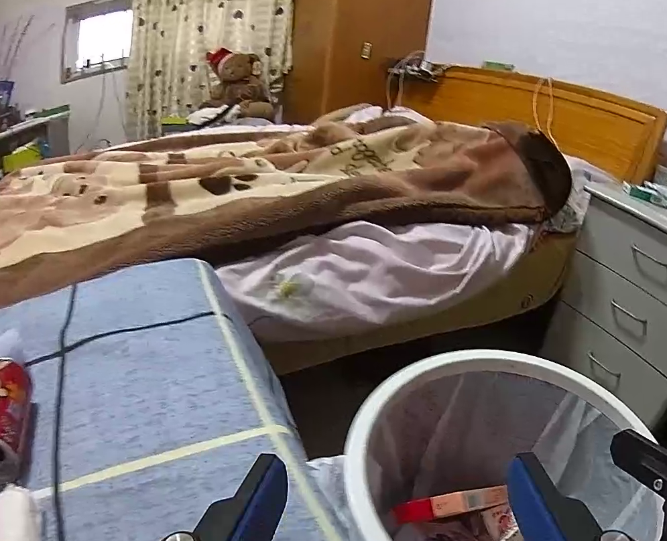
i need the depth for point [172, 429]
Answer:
9.9 inches
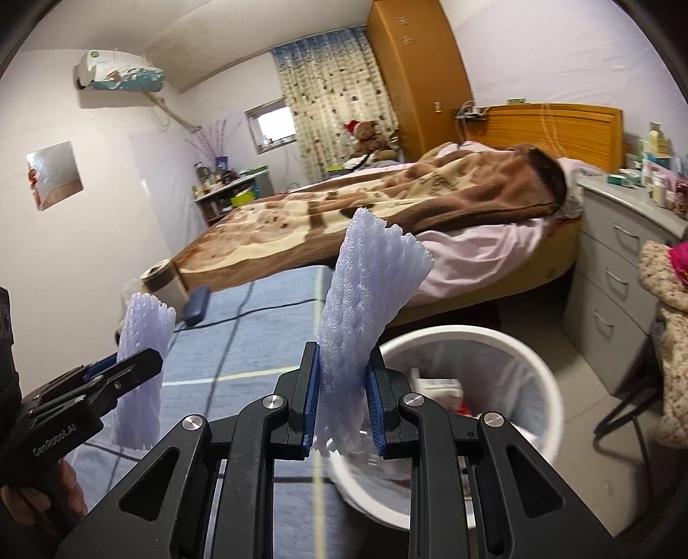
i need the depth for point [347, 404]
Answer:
4.1 inches
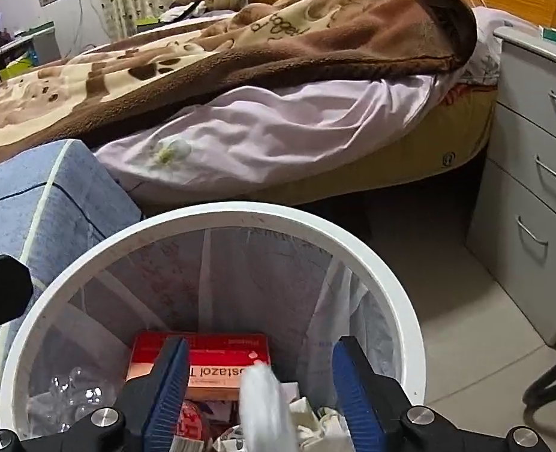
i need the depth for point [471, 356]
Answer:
25.9 inches
